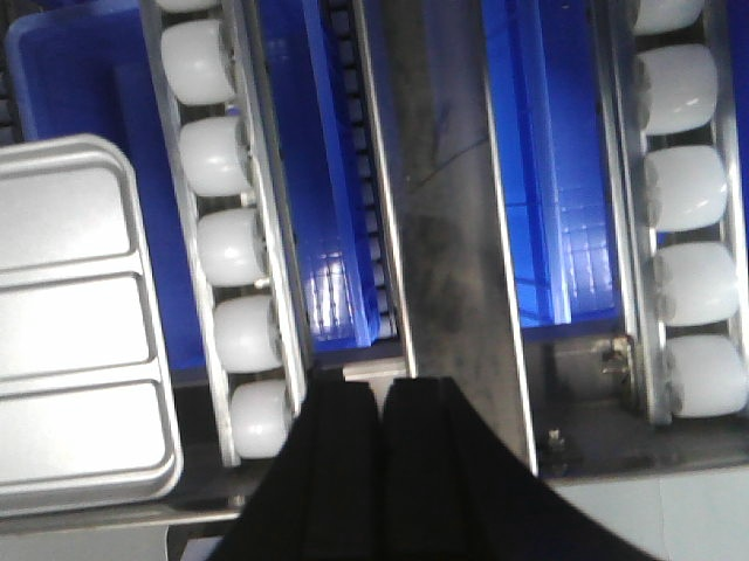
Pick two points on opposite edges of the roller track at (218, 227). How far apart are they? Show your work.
Real size ≈ 4.1 cm
Edges: (183, 234), (281, 216)
Size in pixels = √((281 − 183)² + (234 − 216)²) = 100 px
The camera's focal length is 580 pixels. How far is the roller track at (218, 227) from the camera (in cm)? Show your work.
Depth = focal length × real size ÷ size in pixels = 580 × 4.1 ÷ 100 = 23.8 cm
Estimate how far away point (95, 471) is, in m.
0.232
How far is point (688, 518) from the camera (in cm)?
100.3
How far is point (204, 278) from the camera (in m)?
0.229
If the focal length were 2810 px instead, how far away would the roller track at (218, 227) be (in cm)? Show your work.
Depth = focal length × real size ÷ size in pixels = 2810 × 4.1 ÷ 100 = 115.2 cm
